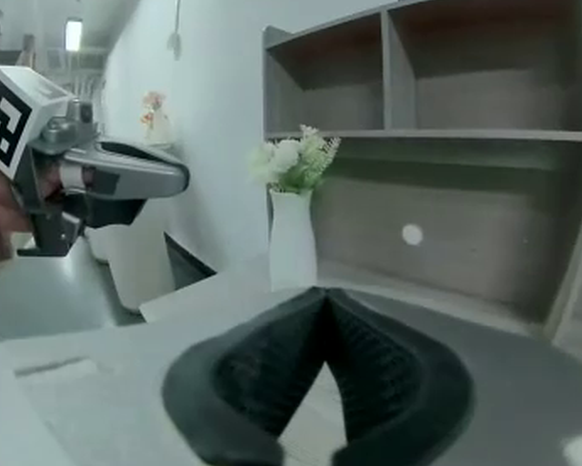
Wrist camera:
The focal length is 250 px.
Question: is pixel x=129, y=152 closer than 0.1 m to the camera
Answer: nope

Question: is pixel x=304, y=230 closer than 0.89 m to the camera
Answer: yep

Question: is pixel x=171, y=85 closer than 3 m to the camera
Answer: yep

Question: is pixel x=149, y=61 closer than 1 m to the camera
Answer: nope

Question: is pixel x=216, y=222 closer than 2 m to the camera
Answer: yep

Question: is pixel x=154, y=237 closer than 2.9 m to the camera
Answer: yep

